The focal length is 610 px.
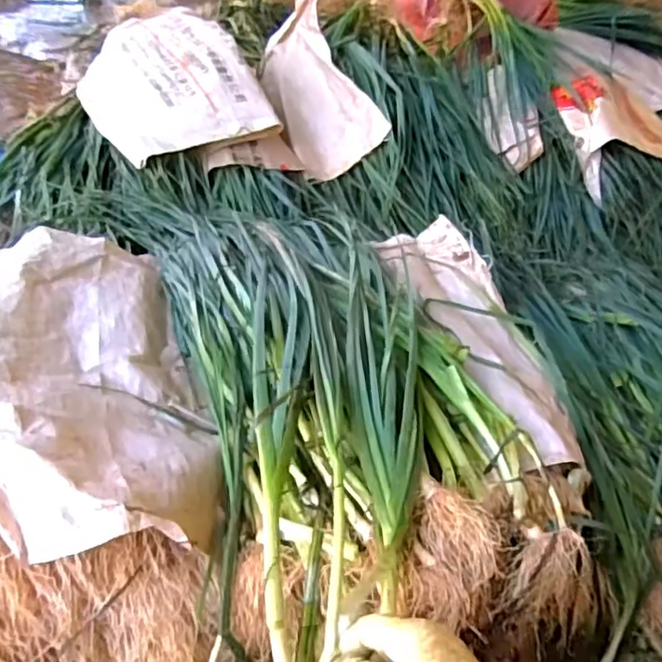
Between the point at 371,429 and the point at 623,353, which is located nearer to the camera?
the point at 371,429

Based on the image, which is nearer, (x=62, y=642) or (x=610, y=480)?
(x=62, y=642)

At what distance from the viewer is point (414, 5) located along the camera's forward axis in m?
1.92

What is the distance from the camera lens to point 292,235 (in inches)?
39.97

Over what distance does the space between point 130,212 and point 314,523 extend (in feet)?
2.62

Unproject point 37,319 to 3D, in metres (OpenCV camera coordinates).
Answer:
(-0.337, -0.012, 0.719)

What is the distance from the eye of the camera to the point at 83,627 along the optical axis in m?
0.54

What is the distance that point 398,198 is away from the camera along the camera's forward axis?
4.183 feet

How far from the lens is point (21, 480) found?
53.3cm

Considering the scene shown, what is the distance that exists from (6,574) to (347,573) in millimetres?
294

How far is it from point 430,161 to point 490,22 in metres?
0.65

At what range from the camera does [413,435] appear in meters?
0.60

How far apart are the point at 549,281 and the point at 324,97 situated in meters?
0.65

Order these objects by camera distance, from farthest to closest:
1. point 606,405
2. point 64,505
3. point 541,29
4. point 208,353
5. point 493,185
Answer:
point 541,29
point 493,185
point 606,405
point 208,353
point 64,505

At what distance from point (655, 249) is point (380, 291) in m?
0.94

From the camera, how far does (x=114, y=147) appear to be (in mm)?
1197

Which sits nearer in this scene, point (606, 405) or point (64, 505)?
point (64, 505)

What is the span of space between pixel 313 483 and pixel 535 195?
1.03m

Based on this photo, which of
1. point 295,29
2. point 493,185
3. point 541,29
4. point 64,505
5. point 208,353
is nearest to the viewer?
point 64,505

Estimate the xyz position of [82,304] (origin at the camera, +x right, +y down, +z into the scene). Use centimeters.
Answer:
(-30.8, -3.1, 77.5)

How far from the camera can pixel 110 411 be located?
2.079 ft

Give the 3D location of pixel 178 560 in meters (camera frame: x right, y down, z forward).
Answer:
(-0.146, 0.220, 0.579)

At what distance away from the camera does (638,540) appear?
773 millimetres
